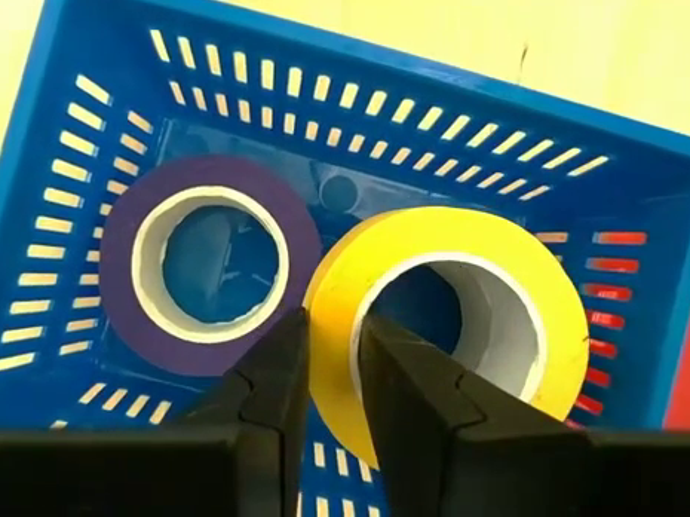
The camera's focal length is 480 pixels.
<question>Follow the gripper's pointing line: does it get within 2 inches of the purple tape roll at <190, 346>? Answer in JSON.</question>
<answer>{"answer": true}</answer>
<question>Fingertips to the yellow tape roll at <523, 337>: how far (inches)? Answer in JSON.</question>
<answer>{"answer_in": 1.7}</answer>
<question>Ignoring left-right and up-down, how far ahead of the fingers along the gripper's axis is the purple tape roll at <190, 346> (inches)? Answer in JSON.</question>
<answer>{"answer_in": 0.7}</answer>
